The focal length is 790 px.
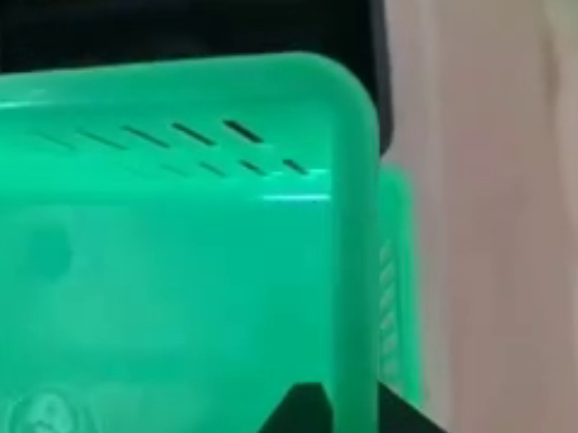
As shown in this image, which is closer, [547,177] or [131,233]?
[131,233]

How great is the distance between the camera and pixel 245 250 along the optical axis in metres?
0.153

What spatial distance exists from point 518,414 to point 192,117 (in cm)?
24.8

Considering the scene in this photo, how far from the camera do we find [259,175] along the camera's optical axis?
5.58 inches

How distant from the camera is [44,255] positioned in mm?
161

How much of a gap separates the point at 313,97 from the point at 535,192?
274 mm

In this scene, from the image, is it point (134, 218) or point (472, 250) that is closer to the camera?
point (134, 218)

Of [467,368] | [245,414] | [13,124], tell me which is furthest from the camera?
[467,368]

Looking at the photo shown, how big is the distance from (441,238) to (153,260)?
0.657 ft

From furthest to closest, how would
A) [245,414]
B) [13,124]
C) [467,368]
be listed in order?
1. [467,368]
2. [245,414]
3. [13,124]

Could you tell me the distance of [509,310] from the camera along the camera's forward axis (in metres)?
0.321

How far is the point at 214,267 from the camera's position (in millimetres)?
154

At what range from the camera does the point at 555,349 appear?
1.029ft

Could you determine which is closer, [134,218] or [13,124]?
[13,124]

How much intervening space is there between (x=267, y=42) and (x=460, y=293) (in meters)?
0.129

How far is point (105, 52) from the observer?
1.073 feet

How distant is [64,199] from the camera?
0.159 metres

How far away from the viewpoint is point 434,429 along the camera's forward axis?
8.7cm

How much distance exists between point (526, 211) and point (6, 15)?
0.756 feet

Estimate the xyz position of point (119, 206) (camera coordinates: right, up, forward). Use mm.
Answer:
(-34, 2, 158)

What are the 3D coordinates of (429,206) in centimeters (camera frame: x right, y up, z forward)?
(6.0, 0.4, 34.1)

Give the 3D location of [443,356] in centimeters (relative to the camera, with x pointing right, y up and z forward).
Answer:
(6.2, -5.7, 31.5)

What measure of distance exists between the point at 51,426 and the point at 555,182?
25.1 cm
